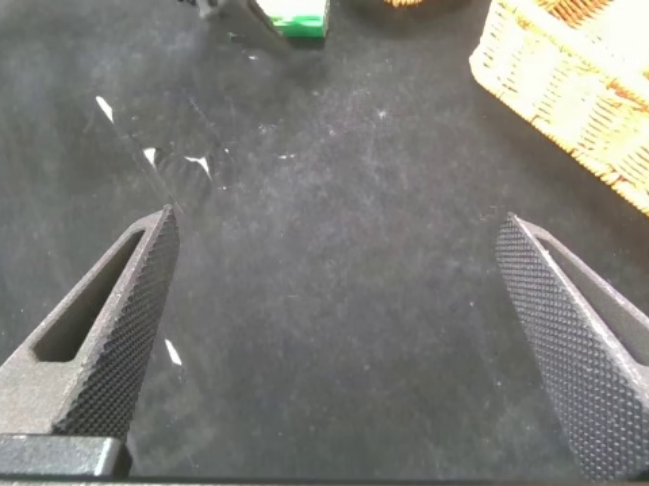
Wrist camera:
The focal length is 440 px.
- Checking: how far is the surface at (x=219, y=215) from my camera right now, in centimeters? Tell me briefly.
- In this image, the depth of the surface at (x=219, y=215) is roughly 29.1 cm.
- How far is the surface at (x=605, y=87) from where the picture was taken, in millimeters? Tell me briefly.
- The surface at (x=605, y=87) has a depth from the camera of 232 mm.
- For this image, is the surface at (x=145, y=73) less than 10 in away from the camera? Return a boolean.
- false
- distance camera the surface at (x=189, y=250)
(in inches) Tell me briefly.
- The surface at (x=189, y=250) lies at roughly 11.1 in from the camera.
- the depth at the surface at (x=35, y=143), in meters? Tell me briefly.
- The surface at (x=35, y=143) has a depth from the camera of 0.330 m.
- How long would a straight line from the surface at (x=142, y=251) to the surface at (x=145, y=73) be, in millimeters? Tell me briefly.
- Going straight from the surface at (x=142, y=251) to the surface at (x=145, y=73) covers 292 mm.
